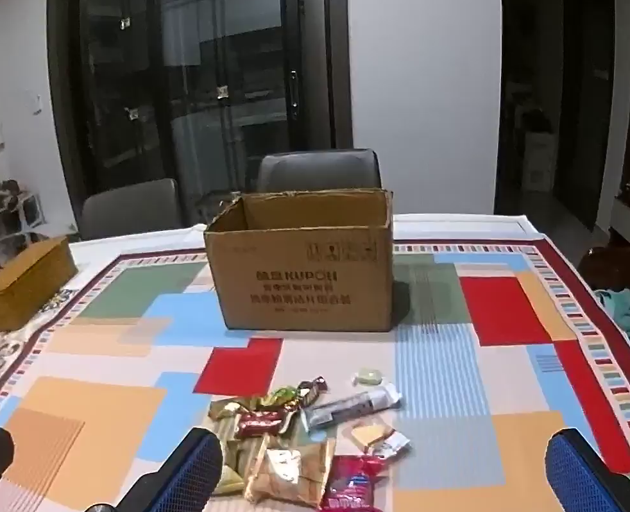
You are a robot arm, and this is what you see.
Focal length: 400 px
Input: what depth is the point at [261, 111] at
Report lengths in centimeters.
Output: 167.3 centimeters
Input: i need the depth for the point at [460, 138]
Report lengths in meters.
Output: 1.457 meters
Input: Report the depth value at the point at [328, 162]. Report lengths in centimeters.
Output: 115.2 centimeters
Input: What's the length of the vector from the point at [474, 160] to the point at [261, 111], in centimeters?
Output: 93.1 centimeters
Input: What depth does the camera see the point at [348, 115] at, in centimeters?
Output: 150.8 centimeters
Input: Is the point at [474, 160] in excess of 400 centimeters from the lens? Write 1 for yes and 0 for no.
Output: 0
